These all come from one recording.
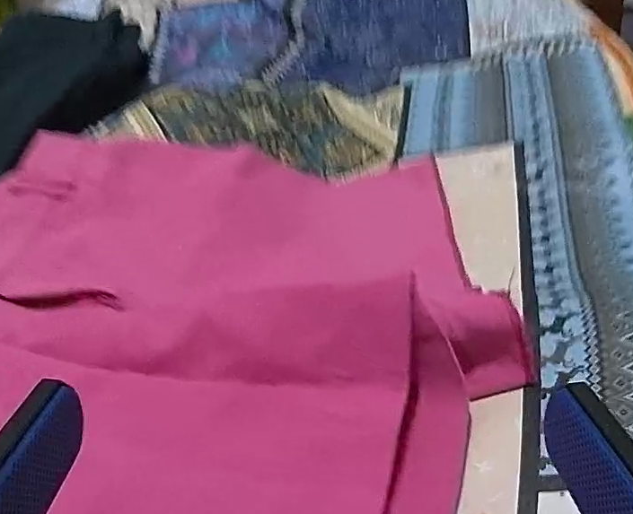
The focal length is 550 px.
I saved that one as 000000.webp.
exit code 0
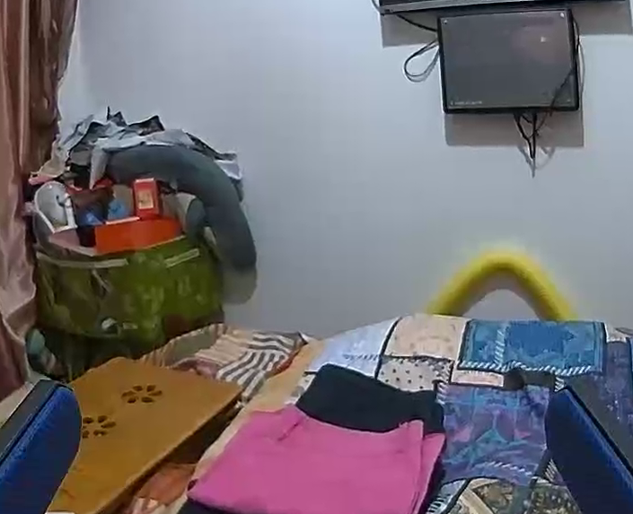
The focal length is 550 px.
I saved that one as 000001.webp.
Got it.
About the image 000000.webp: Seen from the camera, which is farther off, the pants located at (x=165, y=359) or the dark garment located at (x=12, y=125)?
The dark garment, it's more distant.
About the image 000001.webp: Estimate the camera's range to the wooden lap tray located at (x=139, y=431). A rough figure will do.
Looks like 862 mm.
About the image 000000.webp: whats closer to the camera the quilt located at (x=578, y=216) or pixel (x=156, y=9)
The quilt located at (x=578, y=216) is nearer the lens.
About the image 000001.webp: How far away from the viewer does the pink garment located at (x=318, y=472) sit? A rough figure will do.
Looks like 566 mm.
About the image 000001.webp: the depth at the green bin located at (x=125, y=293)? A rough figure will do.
It's roughly 1668 mm from the lens.
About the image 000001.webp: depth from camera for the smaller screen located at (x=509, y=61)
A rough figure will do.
Approximately 1394 mm.
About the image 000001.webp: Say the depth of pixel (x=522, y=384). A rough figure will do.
It's roughly 815 mm from the lens.
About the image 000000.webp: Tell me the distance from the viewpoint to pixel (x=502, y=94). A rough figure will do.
Pixel (x=502, y=94) sits about 430 mm away.
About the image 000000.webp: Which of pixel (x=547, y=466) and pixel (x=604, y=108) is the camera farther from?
Looks like pixel (x=604, y=108).
